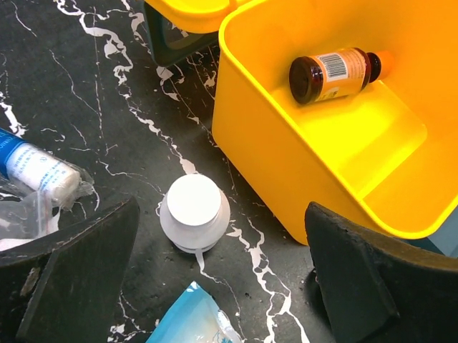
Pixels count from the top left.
Does a push to the right in the image carry the white bottle seen at x=195, y=214 toward or away from the brown bottle seen at x=320, y=78?
toward
Sweeping a ruler's edge top-to-bottom across the picture, which object does it meet first, the brown bottle seen at x=320, y=78 or the white bottle seen at x=195, y=214?
the brown bottle
Suppose we store range-from-camera for the white bottle seen at x=195, y=214 and the brown bottle seen at x=320, y=78. Which gets the maximum of the two ranges, the white bottle seen at x=195, y=214 or the brown bottle seen at x=320, y=78?
the brown bottle
If the brown bottle seen at x=320, y=78 slides right in the image, does the sideways gap between it and the white bottle seen at x=195, y=214 get smaller?
no
To stretch a string straight from the camera to one object, which needs the shorter string, the brown bottle seen at x=320, y=78 or the white bottle seen at x=195, y=214?
the white bottle
